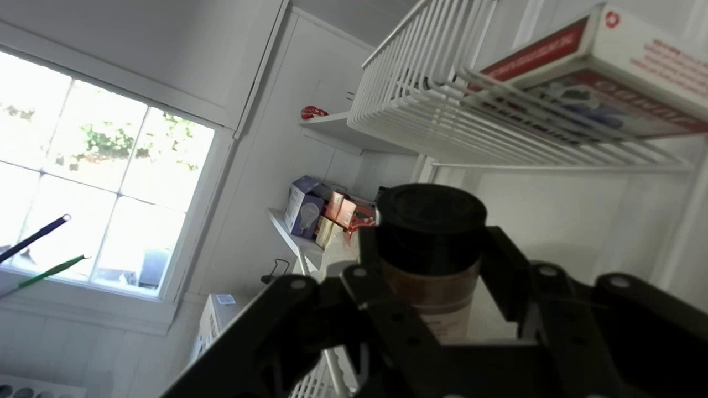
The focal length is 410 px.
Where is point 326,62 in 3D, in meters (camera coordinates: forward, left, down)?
(1.525, 0.115, -0.524)

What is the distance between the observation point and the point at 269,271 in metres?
1.524

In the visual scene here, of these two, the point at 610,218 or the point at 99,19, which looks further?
the point at 99,19

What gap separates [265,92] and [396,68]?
4.165 feet

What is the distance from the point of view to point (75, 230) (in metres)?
1.344

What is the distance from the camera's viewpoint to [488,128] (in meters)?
0.227

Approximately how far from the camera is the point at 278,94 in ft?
4.881

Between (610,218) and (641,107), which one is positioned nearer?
(641,107)

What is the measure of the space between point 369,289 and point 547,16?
36.7 centimetres

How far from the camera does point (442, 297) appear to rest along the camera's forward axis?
16.6 cm

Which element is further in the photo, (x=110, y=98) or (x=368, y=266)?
(x=110, y=98)

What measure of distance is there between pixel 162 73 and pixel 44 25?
0.352 meters

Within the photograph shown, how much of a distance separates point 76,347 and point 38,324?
0.140 m

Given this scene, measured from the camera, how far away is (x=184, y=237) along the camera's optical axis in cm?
143.4

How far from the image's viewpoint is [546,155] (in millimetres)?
242

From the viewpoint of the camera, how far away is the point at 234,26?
1.427 metres

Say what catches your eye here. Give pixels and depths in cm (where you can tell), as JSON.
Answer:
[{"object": "container", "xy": [428, 226], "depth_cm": 15.6}, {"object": "white wire basket tier", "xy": [404, 121]}, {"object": "domino box", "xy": [619, 77], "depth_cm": 12.0}]

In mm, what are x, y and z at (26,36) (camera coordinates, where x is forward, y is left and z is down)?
(1248, 1015, -510)
